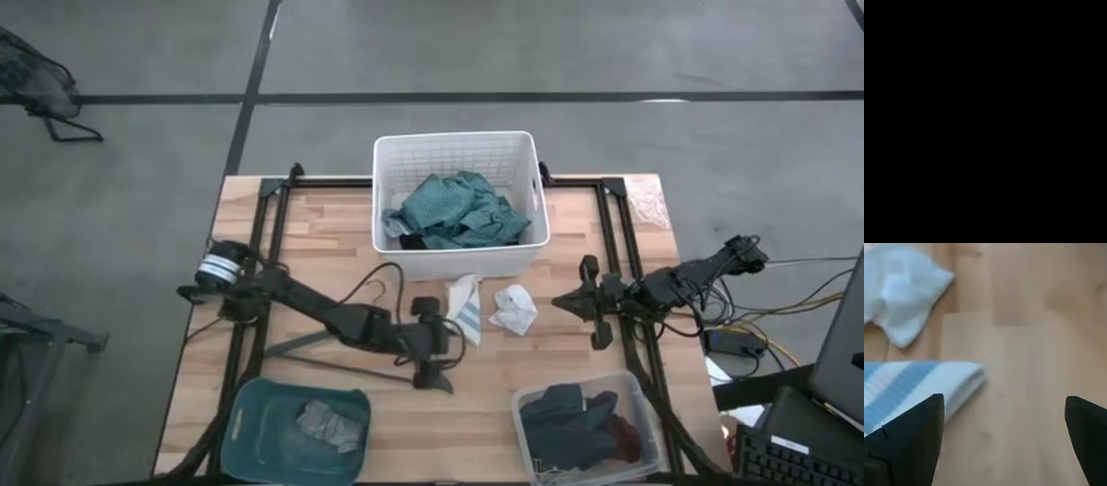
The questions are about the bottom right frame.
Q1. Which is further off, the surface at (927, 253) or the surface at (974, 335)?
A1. the surface at (927, 253)

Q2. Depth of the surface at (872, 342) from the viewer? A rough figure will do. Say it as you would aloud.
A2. twenty-three centimetres

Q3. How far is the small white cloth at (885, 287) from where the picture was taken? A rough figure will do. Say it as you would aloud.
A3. twenty-one centimetres

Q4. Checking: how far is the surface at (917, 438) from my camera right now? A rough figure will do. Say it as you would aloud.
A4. seven centimetres

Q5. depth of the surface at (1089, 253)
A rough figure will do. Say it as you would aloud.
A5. twenty-six centimetres

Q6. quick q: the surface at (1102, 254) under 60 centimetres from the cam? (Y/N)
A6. Y

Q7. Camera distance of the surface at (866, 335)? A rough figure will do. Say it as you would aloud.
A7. twenty-four centimetres

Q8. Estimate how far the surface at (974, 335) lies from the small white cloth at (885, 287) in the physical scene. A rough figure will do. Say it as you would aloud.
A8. eight centimetres

